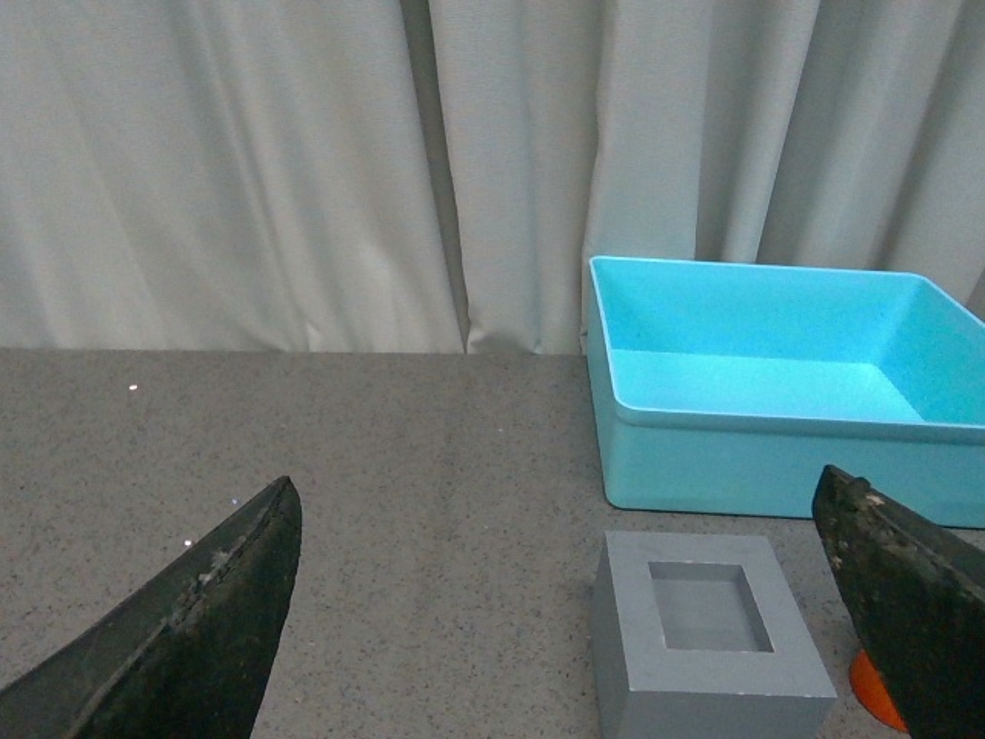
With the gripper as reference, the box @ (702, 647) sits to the right.
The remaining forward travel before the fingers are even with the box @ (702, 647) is 113 mm.
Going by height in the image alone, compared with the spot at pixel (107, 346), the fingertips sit lower.
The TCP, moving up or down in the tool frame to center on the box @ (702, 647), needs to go 195 mm down.
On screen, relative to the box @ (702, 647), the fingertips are higher.
